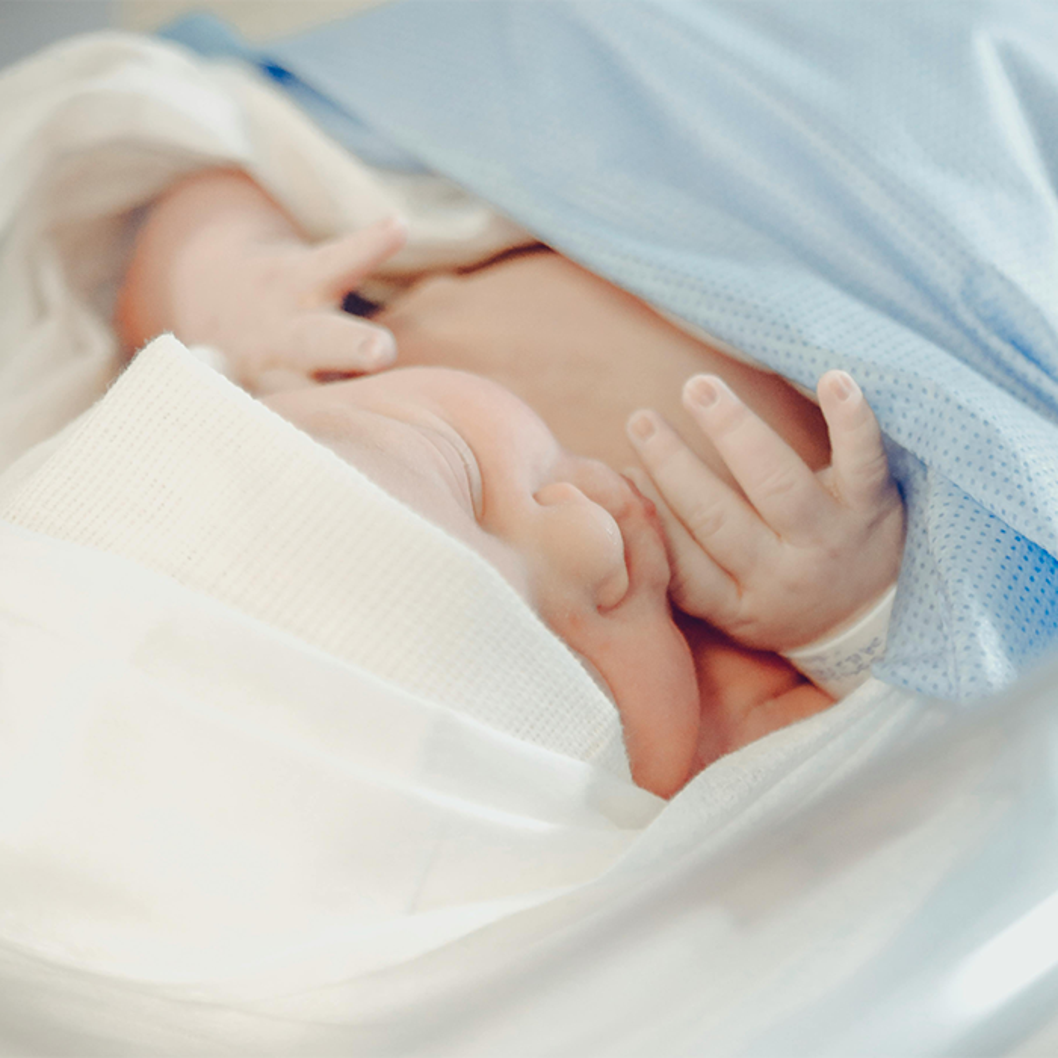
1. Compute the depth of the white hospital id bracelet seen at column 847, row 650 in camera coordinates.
The photo places the white hospital id bracelet seen at column 847, row 650 at a depth of 27.9 cm.
